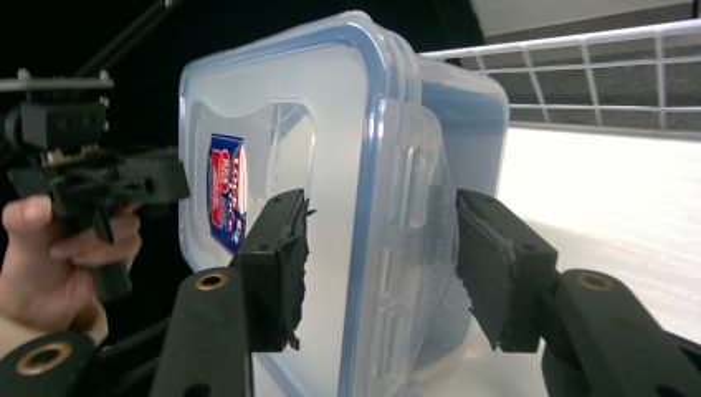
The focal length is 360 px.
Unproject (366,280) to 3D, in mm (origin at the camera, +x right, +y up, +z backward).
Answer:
(4, -20, -86)

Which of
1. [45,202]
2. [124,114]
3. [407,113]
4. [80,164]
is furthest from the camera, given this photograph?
[124,114]

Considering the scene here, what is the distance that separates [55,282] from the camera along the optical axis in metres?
0.27

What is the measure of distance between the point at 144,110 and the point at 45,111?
2.975 ft

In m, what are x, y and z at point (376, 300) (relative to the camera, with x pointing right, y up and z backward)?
(0.006, -0.025, -0.088)

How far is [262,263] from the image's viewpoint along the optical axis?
0.07 meters

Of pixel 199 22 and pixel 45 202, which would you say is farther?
pixel 199 22

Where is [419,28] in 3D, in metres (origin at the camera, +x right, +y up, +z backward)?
(0.247, 0.605, -1.280)

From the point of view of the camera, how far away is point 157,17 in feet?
3.22

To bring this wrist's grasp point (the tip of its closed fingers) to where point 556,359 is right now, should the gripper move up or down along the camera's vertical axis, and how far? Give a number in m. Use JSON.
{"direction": "down", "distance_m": 0.022}

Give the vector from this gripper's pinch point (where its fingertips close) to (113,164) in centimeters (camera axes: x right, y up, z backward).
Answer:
(-18.1, 3.1, -14.7)

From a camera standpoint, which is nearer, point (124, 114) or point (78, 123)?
point (78, 123)

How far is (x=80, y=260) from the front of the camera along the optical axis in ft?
0.87

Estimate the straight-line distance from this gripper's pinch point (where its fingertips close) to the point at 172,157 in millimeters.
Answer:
212

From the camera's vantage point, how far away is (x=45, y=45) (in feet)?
2.92

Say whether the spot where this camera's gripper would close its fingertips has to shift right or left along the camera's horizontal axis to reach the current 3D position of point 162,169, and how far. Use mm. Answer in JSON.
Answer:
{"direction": "left", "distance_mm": 119}

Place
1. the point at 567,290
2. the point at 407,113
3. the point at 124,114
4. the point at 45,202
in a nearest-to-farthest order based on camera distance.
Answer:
the point at 567,290 → the point at 407,113 → the point at 45,202 → the point at 124,114

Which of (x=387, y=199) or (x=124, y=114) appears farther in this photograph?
(x=124, y=114)

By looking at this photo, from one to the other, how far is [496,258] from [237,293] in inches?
2.06

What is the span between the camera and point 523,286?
0.232 feet

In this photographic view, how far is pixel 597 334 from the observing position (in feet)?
0.17

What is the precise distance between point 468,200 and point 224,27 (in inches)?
47.23

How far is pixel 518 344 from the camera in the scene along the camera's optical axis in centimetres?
7.4

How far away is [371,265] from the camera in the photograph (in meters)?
0.09

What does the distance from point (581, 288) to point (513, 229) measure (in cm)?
1.9

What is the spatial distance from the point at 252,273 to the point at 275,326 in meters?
0.01
